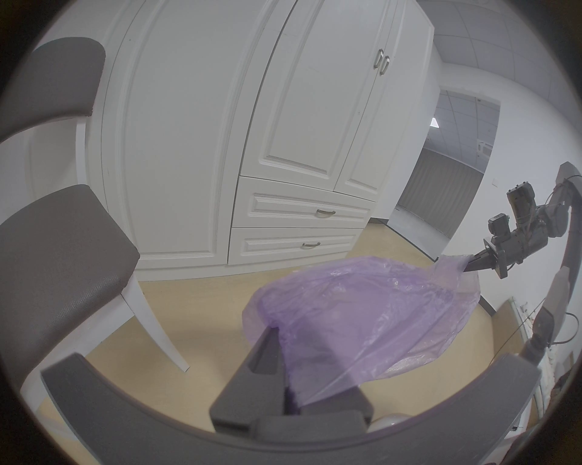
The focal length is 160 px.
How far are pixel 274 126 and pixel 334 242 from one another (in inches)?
26.32

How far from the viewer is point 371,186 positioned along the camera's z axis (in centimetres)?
75.9

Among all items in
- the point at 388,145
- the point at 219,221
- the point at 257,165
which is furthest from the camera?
the point at 388,145

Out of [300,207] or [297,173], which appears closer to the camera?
[297,173]

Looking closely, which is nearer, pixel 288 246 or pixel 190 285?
pixel 190 285

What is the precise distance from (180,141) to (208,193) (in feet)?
0.548

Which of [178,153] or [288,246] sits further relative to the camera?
[288,246]

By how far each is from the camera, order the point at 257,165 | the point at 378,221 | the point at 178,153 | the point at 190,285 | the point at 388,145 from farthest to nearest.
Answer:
the point at 378,221, the point at 388,145, the point at 190,285, the point at 257,165, the point at 178,153

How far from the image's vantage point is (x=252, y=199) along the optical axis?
50.6 centimetres

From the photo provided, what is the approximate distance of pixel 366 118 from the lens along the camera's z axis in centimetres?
50.4

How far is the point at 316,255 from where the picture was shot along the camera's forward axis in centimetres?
87.9

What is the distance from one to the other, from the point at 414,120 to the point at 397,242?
1.568m

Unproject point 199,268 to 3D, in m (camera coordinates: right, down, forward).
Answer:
(-0.364, 0.142, 0.569)

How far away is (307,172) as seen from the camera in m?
0.543

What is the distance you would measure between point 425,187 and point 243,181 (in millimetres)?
7006

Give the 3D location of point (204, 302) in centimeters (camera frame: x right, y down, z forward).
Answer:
(-32.7, 26.2, 51.9)

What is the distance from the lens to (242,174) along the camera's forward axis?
44.4 centimetres

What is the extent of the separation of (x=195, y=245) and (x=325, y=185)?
21.29 inches

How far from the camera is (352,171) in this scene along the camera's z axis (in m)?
0.638

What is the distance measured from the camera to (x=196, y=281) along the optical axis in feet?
1.901

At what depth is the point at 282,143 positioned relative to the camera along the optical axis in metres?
0.441

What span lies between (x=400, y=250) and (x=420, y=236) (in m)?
1.581

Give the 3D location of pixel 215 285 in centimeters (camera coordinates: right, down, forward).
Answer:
(-31.3, 22.0, 60.2)
